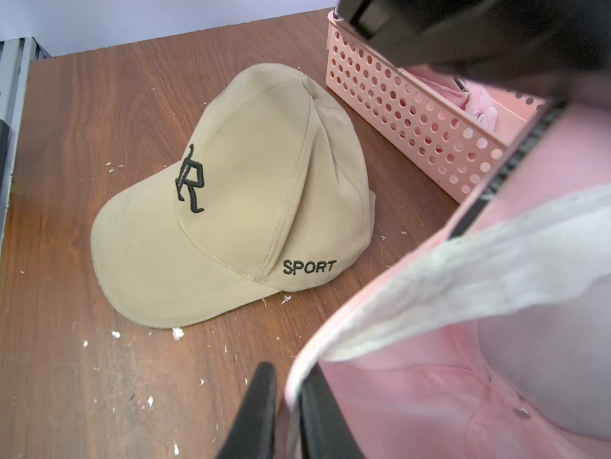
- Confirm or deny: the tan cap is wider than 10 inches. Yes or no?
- No.
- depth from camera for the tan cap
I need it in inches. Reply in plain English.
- The camera's distance to the tan cap comes out to 8.4 inches.
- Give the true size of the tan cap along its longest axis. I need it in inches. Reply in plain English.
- End to end, the tan cap spans about 9.6 inches.
